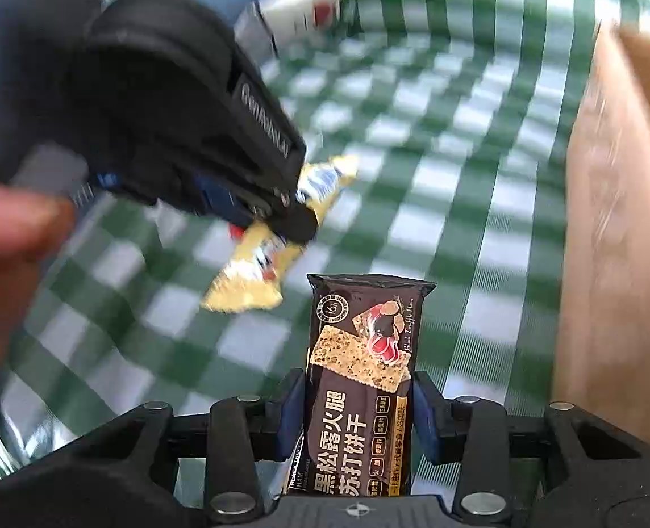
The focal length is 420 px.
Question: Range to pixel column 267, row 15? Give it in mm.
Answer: Around 415 millimeters.

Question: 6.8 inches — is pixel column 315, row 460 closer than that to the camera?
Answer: Yes.

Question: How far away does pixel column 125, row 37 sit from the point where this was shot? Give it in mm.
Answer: Around 79 millimeters.

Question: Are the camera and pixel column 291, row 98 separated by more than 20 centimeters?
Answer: Yes.

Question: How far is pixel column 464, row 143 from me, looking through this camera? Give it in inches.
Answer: Around 13.7 inches.

